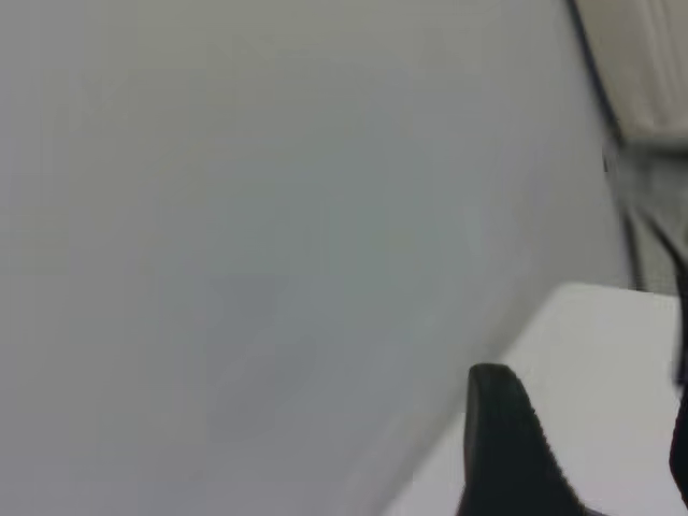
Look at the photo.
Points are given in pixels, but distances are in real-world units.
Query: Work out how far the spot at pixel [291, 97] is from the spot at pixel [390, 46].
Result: About 17.4 centimeters.
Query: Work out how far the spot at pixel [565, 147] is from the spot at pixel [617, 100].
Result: About 17.8 centimeters.
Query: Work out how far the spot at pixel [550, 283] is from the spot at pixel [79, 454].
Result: About 85.8 centimeters.
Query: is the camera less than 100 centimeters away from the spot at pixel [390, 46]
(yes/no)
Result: Yes.
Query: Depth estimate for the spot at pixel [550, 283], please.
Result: About 117.1 centimeters.
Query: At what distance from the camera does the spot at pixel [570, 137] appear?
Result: About 116.9 centimeters.
